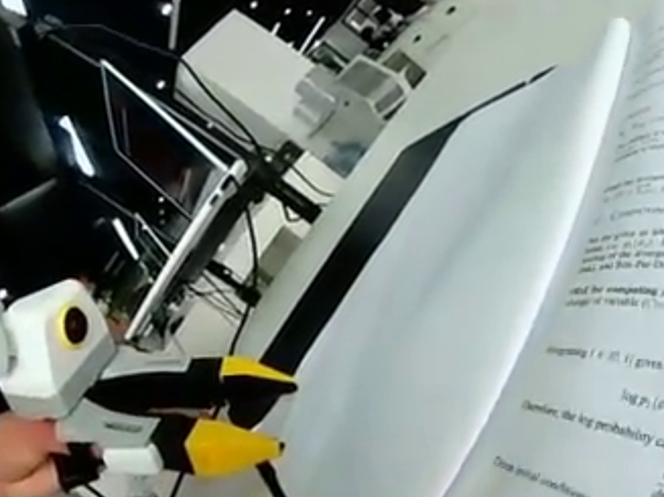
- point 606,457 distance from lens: 6.6 cm
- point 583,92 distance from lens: 17.8 cm
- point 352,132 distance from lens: 395.0 cm
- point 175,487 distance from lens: 31.5 cm
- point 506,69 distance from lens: 34.7 cm
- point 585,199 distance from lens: 12.8 cm
